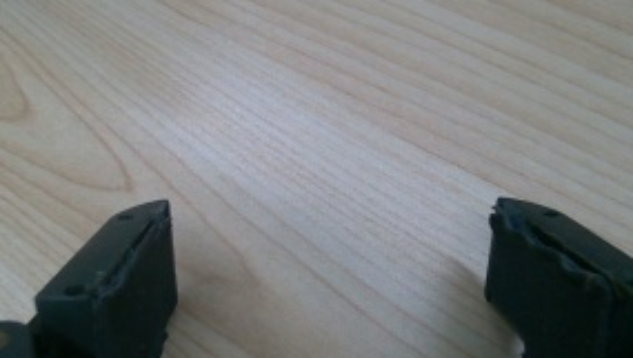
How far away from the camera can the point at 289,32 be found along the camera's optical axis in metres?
0.15

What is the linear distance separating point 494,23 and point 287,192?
0.292 ft

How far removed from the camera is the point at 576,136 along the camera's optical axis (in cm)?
13.3

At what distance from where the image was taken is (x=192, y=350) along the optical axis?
0.10m

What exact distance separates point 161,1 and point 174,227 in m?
0.08

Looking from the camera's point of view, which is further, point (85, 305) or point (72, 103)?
point (72, 103)

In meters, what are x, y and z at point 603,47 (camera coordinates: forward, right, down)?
(0.152, 0.087, -0.040)

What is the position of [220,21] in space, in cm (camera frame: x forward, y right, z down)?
(15.0, -3.0, -4.9)

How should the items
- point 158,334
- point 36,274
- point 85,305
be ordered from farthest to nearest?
point 36,274 → point 158,334 → point 85,305

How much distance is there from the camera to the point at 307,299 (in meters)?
0.10

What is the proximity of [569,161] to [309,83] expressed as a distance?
7.2cm

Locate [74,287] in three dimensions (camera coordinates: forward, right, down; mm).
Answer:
(61, -32, 14)

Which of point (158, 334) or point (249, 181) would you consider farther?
point (249, 181)

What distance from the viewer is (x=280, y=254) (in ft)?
0.36

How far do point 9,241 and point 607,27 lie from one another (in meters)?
0.18

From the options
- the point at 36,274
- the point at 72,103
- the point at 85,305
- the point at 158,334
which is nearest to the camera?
the point at 85,305

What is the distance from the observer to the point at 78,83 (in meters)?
0.13

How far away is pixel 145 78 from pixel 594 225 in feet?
0.41

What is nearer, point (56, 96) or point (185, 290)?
point (185, 290)

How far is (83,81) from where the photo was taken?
134mm

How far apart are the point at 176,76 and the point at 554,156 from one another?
0.344 feet

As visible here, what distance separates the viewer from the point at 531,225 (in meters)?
0.08

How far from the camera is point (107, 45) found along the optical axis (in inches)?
5.60
